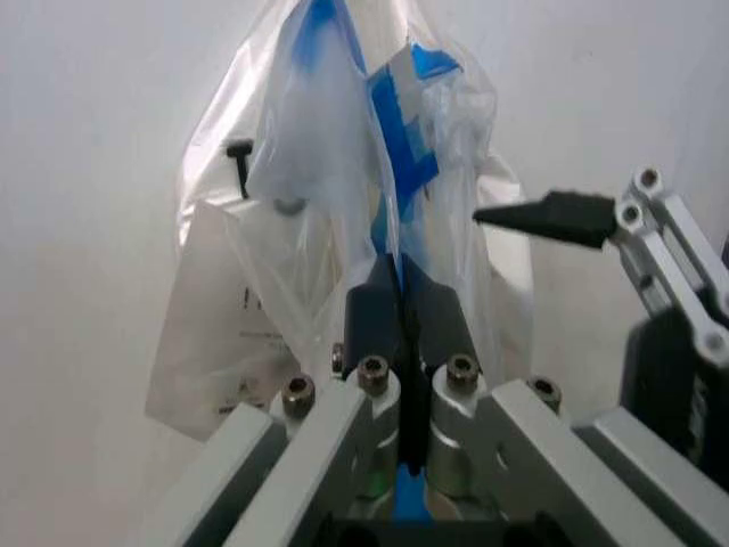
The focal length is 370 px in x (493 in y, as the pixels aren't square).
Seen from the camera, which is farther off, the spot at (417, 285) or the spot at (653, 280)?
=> the spot at (653, 280)
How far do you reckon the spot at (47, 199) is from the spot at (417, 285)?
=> 28.2 centimeters
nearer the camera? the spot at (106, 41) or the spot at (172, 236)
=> the spot at (106, 41)
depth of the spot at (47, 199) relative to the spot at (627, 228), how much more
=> 10.0 centimeters
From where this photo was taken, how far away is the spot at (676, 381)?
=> 14.0 centimeters
